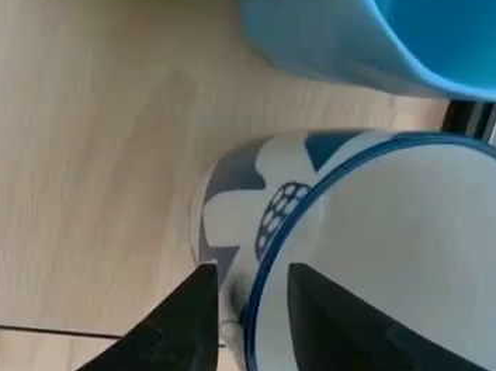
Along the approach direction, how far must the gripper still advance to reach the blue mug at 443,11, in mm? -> 76 millimeters
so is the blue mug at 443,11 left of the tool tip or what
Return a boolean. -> False
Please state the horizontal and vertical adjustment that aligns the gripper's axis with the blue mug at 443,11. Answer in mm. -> Right: 70 millimeters, up: 62 millimeters
